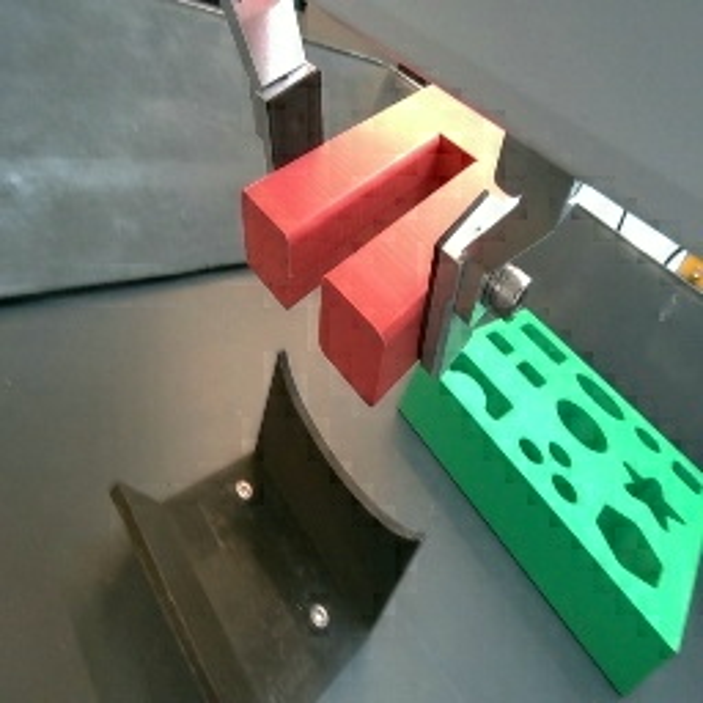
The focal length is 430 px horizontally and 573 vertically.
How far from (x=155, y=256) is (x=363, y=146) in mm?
289

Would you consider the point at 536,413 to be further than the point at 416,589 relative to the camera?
Yes

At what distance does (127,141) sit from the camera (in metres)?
0.377

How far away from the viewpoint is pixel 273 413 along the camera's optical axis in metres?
0.281

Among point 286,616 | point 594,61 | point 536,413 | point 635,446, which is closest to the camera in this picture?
point 594,61

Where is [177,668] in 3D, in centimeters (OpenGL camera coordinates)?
(-8.3, -11.9, -21.2)

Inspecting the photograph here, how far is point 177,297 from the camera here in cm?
38.6

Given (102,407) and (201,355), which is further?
(201,355)

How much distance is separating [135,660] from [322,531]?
0.110 metres

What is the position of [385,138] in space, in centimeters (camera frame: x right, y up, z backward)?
(1.6, 5.9, -15.9)

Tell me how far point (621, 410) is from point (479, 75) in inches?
18.66

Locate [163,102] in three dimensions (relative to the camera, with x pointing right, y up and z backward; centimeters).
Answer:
(-17.2, 17.8, -40.5)

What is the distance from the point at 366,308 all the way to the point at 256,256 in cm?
4.9

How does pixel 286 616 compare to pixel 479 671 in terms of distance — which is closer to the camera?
pixel 286 616

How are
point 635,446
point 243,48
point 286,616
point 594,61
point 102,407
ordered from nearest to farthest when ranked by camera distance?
point 594,61 < point 243,48 < point 286,616 < point 102,407 < point 635,446

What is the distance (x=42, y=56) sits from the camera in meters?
0.339

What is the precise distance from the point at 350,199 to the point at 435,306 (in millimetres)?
43

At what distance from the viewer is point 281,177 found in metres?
0.142

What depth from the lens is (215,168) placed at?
436 millimetres

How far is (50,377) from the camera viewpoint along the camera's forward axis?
11.33 inches

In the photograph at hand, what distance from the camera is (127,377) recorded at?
31.1cm

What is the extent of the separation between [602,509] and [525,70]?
0.349 m

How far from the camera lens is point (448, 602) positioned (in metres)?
0.292
